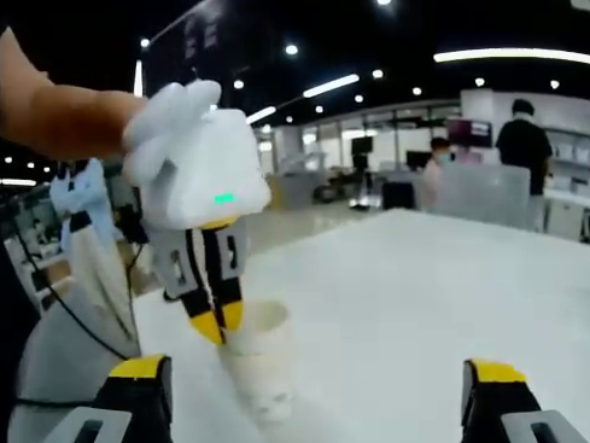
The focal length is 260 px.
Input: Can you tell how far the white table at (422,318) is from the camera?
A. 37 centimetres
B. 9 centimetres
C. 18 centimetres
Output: A.
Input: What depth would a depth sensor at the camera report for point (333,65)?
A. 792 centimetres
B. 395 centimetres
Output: B.
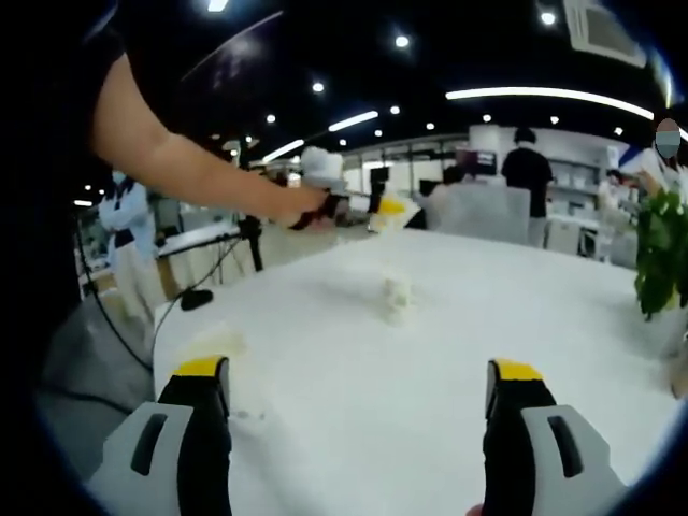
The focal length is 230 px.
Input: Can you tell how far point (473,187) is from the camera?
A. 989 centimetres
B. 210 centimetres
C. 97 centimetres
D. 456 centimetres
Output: C.
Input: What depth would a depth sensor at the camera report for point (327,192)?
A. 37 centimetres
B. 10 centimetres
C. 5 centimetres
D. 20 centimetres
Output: A.
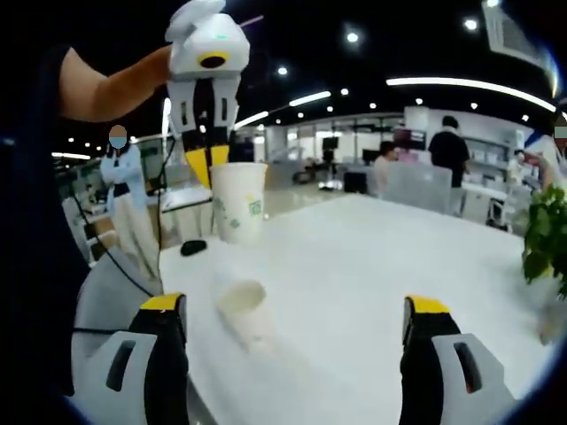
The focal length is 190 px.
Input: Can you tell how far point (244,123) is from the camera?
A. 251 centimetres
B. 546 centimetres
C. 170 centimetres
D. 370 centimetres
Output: B.
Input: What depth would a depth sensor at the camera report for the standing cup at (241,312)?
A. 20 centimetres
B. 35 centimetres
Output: A.
